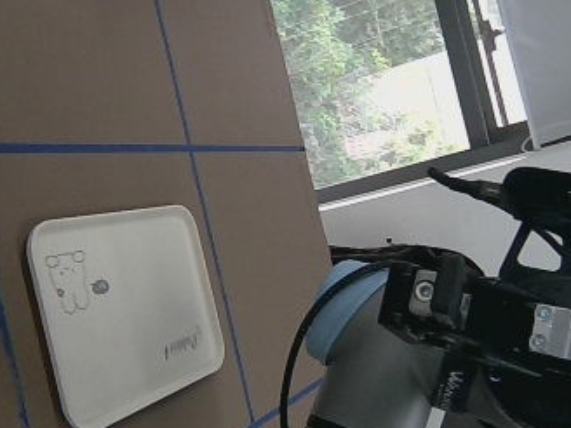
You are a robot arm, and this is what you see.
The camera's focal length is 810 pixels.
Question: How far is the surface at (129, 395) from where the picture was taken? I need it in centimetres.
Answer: About 89.5 cm

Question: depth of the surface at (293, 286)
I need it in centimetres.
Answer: About 131.4 cm

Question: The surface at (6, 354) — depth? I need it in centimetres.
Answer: About 75.9 cm

